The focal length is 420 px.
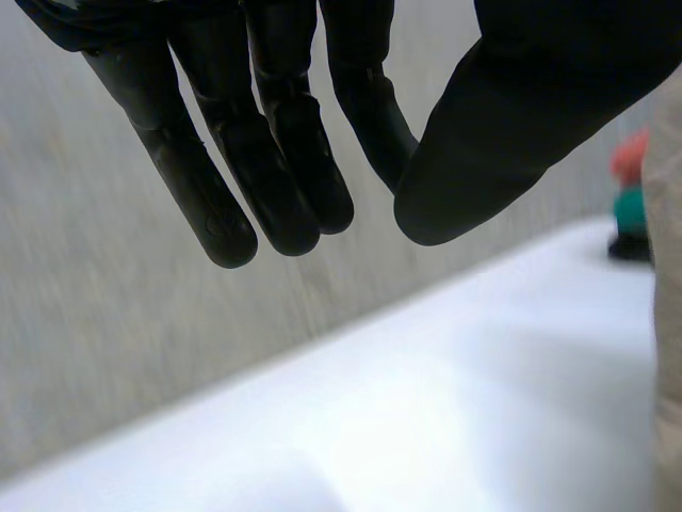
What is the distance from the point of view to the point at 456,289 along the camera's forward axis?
28.77 inches

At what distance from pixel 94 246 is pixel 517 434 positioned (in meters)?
0.56

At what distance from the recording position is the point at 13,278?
1.772ft

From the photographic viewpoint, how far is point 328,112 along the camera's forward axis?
0.68 metres

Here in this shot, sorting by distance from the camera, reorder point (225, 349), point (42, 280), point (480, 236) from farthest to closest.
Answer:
point (480, 236), point (225, 349), point (42, 280)

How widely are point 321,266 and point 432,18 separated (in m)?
0.48

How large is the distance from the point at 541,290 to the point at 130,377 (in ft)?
2.01

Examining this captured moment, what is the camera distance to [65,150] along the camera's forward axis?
0.55m

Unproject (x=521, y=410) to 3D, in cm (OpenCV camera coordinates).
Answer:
(16.0, 13.4, 37.0)

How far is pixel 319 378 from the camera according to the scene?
22.12 inches

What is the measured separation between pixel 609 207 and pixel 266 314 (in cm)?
80.3

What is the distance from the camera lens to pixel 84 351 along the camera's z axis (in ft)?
1.90

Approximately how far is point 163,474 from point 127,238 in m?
0.32

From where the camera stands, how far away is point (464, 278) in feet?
2.54

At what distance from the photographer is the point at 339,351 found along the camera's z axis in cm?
63.1

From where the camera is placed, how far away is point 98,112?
0.56 metres

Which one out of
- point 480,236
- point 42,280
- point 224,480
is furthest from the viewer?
point 480,236

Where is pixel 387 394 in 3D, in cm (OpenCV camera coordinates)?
(5.1, 15.0, 46.7)

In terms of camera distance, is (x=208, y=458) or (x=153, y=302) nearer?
(x=208, y=458)

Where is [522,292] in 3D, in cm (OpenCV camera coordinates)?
(26.9, 5.0, 62.2)

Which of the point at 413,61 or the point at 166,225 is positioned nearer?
the point at 166,225

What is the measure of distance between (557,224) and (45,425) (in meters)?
0.97

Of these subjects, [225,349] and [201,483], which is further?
[225,349]
